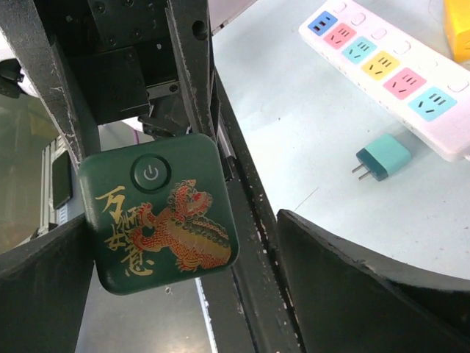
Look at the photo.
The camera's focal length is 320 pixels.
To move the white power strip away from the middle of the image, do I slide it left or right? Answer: Right
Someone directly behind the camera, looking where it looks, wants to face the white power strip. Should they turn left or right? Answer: Right
